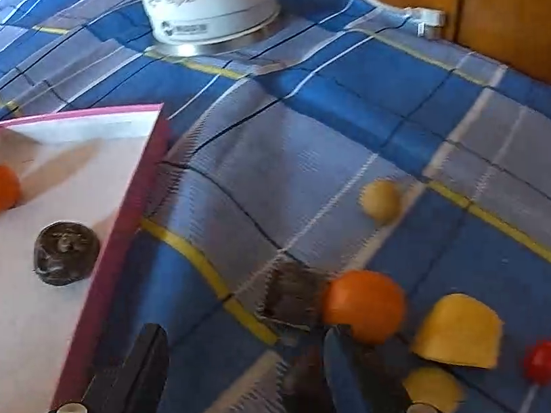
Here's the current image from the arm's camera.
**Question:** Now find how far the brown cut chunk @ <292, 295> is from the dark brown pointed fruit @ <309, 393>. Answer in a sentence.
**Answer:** That's roughly 49 millimetres.

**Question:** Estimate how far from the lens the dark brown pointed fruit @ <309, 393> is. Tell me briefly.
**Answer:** About 173 millimetres from the camera.

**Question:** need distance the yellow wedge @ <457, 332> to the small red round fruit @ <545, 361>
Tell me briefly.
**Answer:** roughly 59 millimetres

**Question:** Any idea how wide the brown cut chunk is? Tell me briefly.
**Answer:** About 29 millimetres across.

